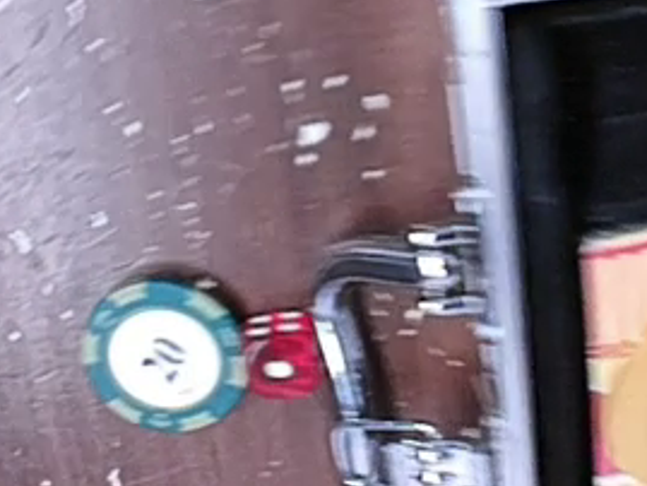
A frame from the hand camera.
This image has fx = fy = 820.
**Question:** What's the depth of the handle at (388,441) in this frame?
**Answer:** Around 186 mm.

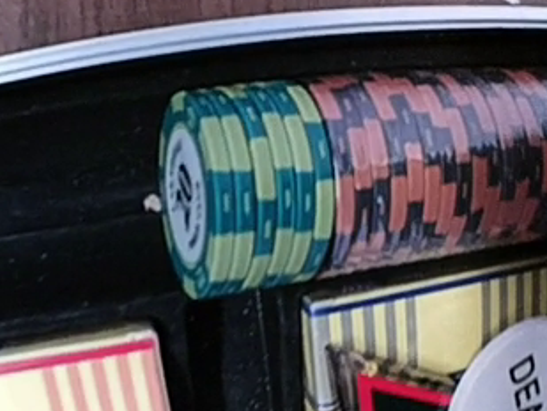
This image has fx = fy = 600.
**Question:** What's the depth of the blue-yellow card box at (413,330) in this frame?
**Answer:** Around 129 mm.

